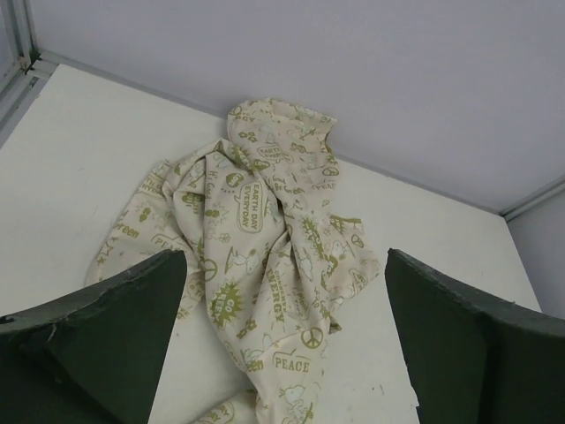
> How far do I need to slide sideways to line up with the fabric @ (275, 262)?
0.012 metres left.
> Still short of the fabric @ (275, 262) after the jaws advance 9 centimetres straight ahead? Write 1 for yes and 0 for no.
1
